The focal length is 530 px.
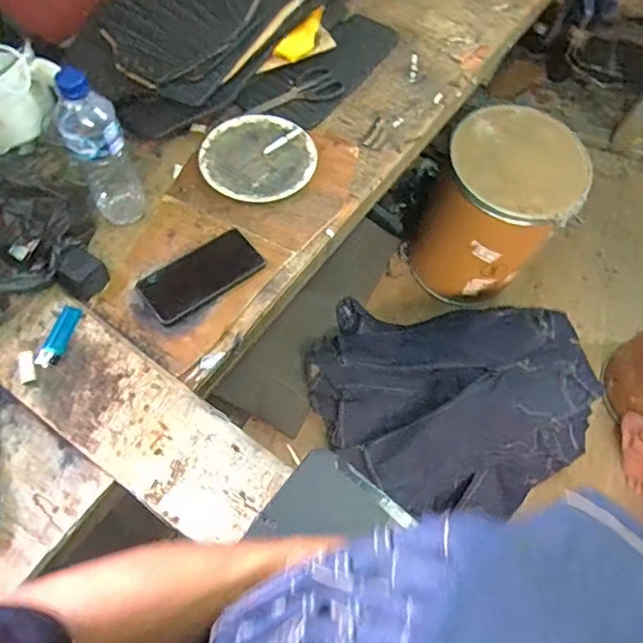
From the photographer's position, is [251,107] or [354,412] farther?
[354,412]

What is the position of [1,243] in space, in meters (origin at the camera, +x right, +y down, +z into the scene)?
(-0.402, -0.098, 0.663)

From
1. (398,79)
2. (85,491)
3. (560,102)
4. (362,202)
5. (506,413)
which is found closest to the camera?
(85,491)

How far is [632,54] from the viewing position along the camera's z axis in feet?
7.406

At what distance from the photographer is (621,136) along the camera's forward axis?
73.32 inches

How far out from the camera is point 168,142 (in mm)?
828

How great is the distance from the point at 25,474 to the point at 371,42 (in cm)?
89.7

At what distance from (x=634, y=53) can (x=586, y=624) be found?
105.88 inches

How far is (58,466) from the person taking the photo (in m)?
0.601

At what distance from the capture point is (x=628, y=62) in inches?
89.66

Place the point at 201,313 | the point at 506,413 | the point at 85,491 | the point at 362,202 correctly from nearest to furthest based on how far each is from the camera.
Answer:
the point at 85,491
the point at 201,313
the point at 362,202
the point at 506,413

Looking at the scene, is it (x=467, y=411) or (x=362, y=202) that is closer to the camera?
(x=362, y=202)

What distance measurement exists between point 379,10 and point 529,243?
0.782 metres

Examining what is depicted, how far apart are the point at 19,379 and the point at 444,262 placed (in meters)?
1.339

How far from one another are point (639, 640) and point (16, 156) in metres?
0.919

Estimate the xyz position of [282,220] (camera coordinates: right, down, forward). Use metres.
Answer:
(-0.056, -0.148, 0.769)

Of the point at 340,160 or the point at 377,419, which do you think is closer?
the point at 340,160

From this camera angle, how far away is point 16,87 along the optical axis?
726 millimetres

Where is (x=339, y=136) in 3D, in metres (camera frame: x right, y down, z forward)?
(0.029, -0.300, 0.855)

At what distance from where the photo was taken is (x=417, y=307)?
70.41 inches

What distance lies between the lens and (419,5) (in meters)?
1.041

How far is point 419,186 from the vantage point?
5.714 feet

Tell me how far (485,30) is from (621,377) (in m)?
1.023
